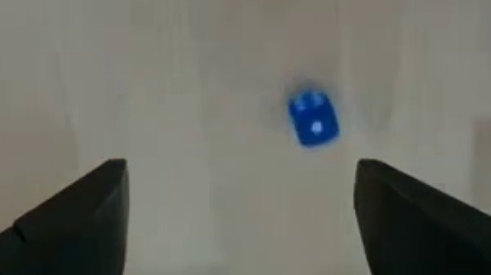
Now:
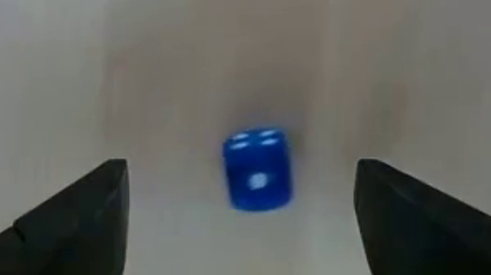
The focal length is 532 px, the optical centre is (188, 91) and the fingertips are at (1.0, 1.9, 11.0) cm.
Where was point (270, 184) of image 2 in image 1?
[325, 128]
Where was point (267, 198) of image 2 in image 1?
[323, 137]
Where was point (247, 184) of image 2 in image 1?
[310, 129]
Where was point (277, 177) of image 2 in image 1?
[329, 123]
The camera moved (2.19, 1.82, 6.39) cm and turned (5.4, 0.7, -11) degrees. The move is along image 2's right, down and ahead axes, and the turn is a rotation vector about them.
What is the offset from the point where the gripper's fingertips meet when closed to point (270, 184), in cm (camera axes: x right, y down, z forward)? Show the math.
In image 1: (325, 128)
Lens distortion: small
With the camera's turn undone = (325, 128) rotated by (-5.4, -0.7, 11) degrees = (305, 204)
Shift in x = 305 - 270 = 35 px
Pixels from centre = 305 - 188 = 117 px
Depth = (focal length * move right - pixels from centre * move ahead) / shift = (532 * 2.19 - 117 * 6.39) / 35 = (1165.08 - 747.63) / 35 = 417.45 / 35 = 11.9 cm
Right of the camera = (x - centre x) * depth / focal length = (270 - 188) * 11.9 / 532 = 1.8 cm
Down from the camera = (y - centre y) * depth / focal length = (184 - 91) * 11.9 / 532 = 2.1 cm
Offset = (right, down, depth) - fingertips = (1.8, 2.1, 11.9) - (1.0, 1.9, 11.0) = (0.8, 0.2, 0.9) cm
Would closing now pinch that exact spot? maybe
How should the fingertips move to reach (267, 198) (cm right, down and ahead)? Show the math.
In image 1: (323, 137)
Lens distortion: small
With the camera's turn undone = (323, 137) rotated by (-5.4, -0.7, 11) degrees = (302, 212)
Shift in x = 302 - 267 = 35 px
Pixels from centre = 302 - 188 = 114 px
Depth = (focal length * move right - pixels from centre * move ahead) / shift = (532 * 2.19 - 114 * 6.39) / 35 = (1165.08 - 728.46) / 35 = 436.62 / 35 = 12.5 cm
Right of the camera = (x - centre x) * depth / focal length = (267 - 188) * 12.5 / 532 = 1.9 cm
Down from the camera = (y - centre y) * depth / focal length = (198 - 91) * 12.5 / 532 = 2.5 cm
Offset = (right, down, depth) - fingertips = (1.9, 2.5, 12.5) - (1.0, 1.9, 11.0) = (0.9, 0.6, 1.5) cm
Would closing now pinch that exact spot? maybe
